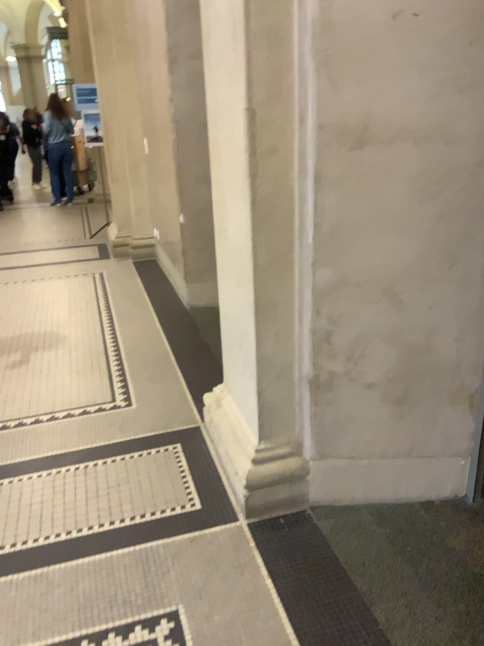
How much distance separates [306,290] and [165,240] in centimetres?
313

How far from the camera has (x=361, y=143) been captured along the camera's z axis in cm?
174

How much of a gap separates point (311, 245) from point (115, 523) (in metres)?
1.30

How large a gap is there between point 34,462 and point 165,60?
2.86 meters

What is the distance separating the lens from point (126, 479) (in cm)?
245

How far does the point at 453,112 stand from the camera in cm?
170

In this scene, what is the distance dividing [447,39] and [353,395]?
1.20 metres

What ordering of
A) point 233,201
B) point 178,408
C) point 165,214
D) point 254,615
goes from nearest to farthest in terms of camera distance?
point 254,615, point 233,201, point 178,408, point 165,214

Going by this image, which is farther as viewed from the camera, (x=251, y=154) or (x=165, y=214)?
(x=165, y=214)

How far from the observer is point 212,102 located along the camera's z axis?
200 cm

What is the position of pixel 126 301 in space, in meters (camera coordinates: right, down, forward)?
(-0.99, -0.19, 4.77)

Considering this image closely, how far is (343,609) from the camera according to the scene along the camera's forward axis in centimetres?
176

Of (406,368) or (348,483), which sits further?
(348,483)

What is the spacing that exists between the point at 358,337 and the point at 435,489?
0.75 meters

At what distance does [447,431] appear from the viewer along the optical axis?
83.8 inches

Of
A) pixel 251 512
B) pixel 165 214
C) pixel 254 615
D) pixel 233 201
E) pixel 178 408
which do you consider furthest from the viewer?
pixel 165 214

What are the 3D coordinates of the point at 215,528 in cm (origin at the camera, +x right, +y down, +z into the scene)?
(-10, 78, 213)

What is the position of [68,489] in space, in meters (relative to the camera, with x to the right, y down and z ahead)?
(-0.74, 0.71, 2.39)

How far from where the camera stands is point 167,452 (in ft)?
8.59

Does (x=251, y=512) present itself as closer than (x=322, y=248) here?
No

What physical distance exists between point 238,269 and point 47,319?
2.80 meters

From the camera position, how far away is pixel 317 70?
5.47ft

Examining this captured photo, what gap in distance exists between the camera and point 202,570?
76.4 inches
